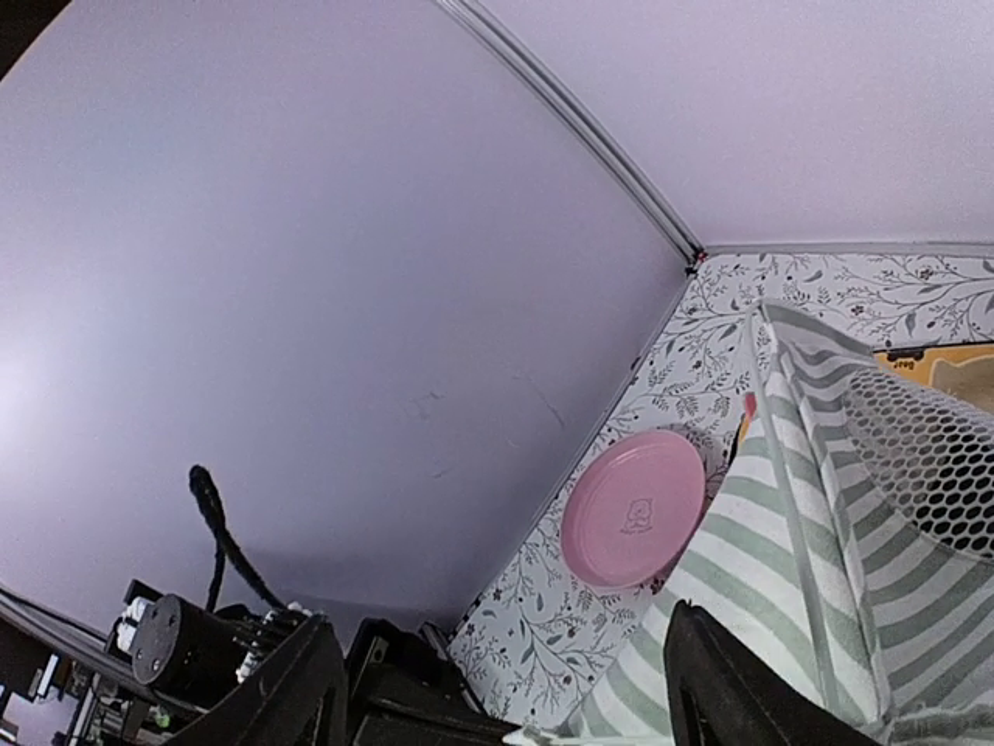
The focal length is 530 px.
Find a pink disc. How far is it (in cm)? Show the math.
Position in the image: (637, 501)
Endpoints: (596, 585), (673, 432)
Apparent size = sqrt((673 - 596)^2 + (585 - 432)^2) = 171 px
Actual size ≈ 19.3 cm
Depth = focal length * actual size / apparent size = 530 * 19.3 / 171 = 59.8 cm
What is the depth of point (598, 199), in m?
0.760
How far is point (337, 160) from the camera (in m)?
0.593
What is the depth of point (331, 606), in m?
0.665
